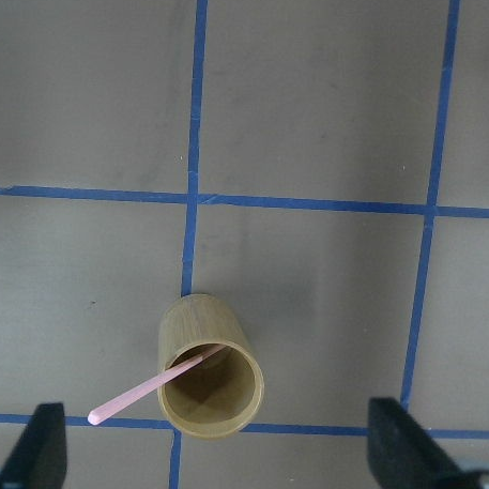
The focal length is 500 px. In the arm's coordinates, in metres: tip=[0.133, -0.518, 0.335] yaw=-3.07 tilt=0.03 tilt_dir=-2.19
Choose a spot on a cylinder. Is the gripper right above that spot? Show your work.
Cylinder: at (211, 400)
Where the gripper would land: (183, 259)
Gap right in the picture ≈ 0.020 m
Gap up in the picture ≈ -0.114 m
Picture right, in the arm's axes = (cos(yaw), sin(yaw)) = (cos(-3.07), sin(-3.07)) = (-0.997, -0.072)
Picture up, in the arm's axes = (-sin(yaw), cos(yaw)) = (0.072, -0.997)
Move = gap right × picture right + gap up × picture up = 0.020 × (-0.997, -0.072) + (-0.114) × (0.072, -0.997) = (-0.028, 0.112) m
Goal = tip + move = (0.133, -0.518) + (-0.028, 0.112) = (0.105, -0.406) m
Length of the move = √((-0.028)² + 0.112²) = 0.115 m
Lined up (within 0.02 m)? 0.115 ≥ 0.02, so no
